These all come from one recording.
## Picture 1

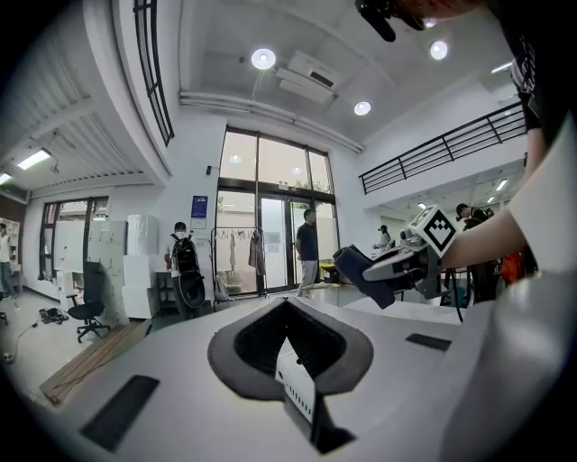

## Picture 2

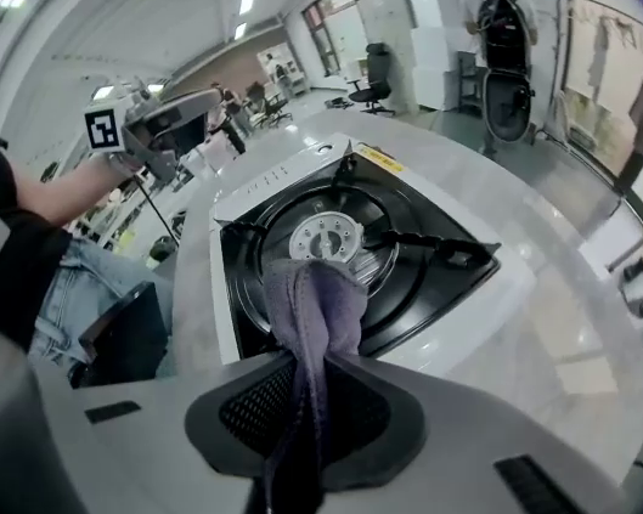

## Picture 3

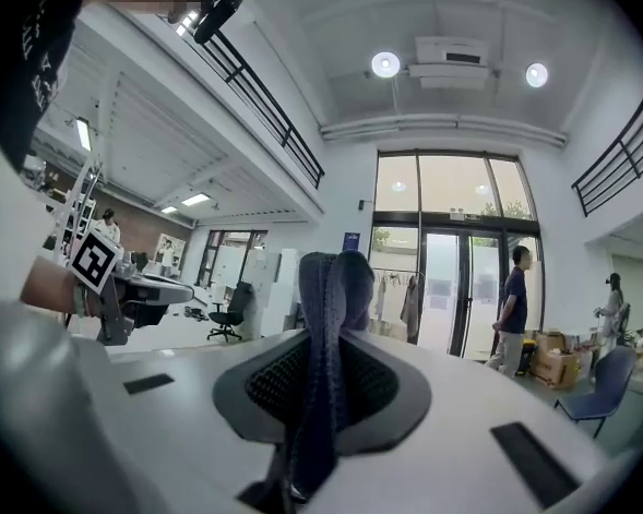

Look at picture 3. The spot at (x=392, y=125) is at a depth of 8.9 feet.
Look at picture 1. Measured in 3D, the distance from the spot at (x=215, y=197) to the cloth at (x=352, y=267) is 9.0 feet.
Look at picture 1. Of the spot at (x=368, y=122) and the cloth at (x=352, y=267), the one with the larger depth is the spot at (x=368, y=122).
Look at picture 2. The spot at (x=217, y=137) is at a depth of 7.5 feet.
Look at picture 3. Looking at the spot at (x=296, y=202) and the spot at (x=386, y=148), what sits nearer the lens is the spot at (x=296, y=202).
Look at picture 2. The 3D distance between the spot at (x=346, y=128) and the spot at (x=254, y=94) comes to 14.3 feet.
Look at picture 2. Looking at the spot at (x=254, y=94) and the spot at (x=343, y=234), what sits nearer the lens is the spot at (x=343, y=234).
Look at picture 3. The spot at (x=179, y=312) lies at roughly 10.0 feet from the camera.
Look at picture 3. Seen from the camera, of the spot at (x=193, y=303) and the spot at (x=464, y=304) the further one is the spot at (x=193, y=303).
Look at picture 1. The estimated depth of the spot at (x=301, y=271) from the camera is 10.8 feet.
